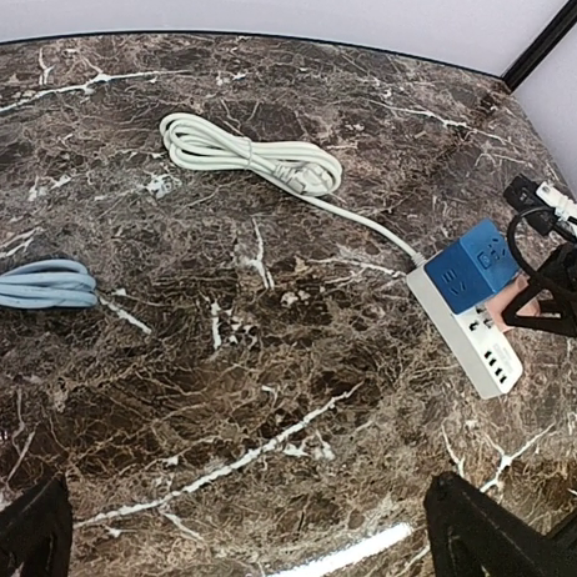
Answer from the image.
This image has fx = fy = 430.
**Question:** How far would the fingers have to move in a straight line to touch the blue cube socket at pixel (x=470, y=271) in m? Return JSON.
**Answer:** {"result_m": 0.318}

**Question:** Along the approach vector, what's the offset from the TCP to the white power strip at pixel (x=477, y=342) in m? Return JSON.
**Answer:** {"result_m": 0.255}

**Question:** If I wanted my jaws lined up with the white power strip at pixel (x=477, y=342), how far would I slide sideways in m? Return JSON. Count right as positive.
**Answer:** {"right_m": 0.223}

